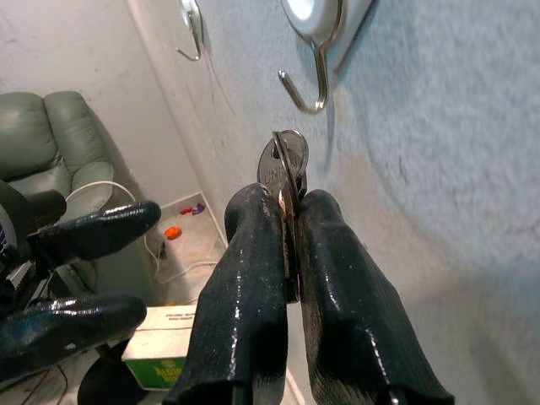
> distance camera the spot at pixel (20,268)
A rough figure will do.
Around 20 cm.
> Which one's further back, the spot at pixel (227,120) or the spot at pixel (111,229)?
My answer is the spot at pixel (227,120).
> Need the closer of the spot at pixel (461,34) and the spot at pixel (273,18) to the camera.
The spot at pixel (461,34) is the nearer one.
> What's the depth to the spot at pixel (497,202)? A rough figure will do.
Maybe 9 cm.
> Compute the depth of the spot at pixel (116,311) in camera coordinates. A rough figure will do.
15 cm, roughly.
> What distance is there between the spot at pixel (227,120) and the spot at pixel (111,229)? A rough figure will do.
Looks like 22 cm.
